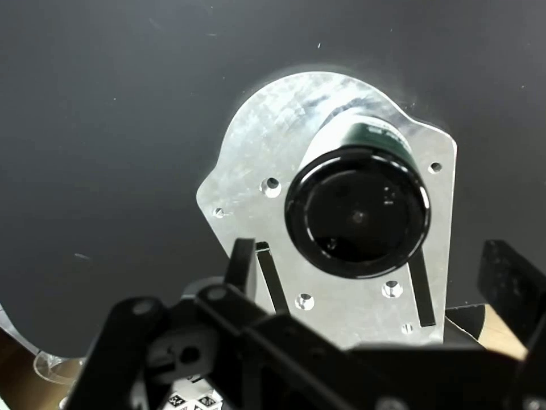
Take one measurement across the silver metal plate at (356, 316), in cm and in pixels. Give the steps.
Real size: about 18.4 cm
Edges: (197, 199), (450, 218)
Size in pixels = sqrt((450 - 197)^2 + (218 - 199)^2) = 254 px
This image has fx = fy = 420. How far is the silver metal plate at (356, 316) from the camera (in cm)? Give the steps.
Distance = focal length * real size / size in pixels = 420 * 18.4 / 254 = 30.4 cm
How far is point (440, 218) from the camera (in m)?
0.293
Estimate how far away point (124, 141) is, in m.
0.328
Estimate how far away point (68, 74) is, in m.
0.315
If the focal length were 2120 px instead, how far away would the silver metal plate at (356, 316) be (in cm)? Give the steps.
Distance = focal length * real size / size in pixels = 2120 * 18.4 / 254 = 153.6 cm
